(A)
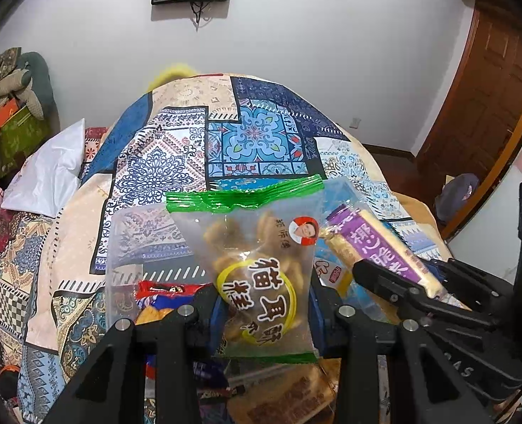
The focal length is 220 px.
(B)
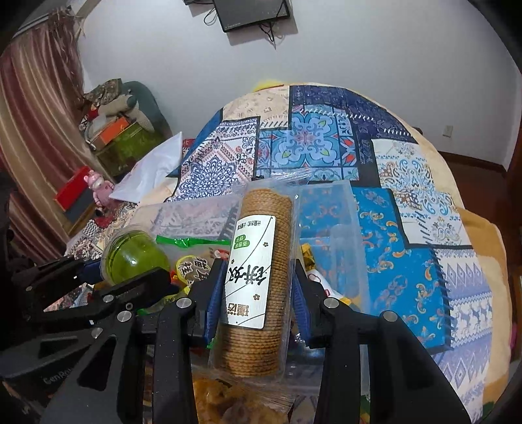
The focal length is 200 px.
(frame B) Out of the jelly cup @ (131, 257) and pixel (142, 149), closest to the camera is the jelly cup @ (131, 257).
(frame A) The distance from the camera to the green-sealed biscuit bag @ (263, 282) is 8 cm.
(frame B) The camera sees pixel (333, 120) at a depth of 36 cm.
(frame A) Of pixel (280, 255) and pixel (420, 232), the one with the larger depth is pixel (420, 232).
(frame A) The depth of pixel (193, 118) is 38 cm.
